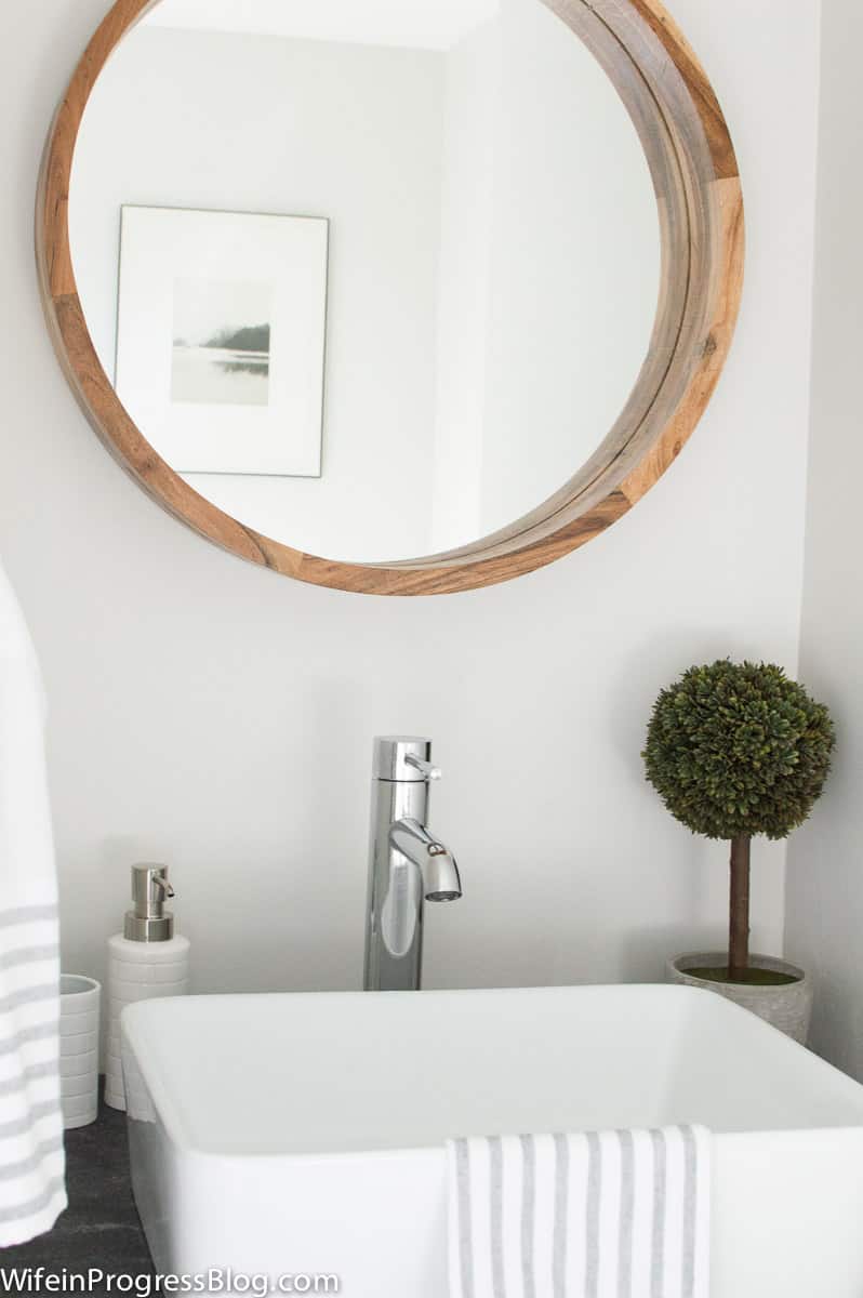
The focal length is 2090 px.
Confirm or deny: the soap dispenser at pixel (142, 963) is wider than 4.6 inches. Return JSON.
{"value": false}
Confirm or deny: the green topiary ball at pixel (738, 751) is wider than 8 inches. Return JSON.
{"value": false}
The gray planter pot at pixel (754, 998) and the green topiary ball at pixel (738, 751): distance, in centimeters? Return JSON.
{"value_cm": 19.1}
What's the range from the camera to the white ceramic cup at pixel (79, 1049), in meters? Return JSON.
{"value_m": 1.530}
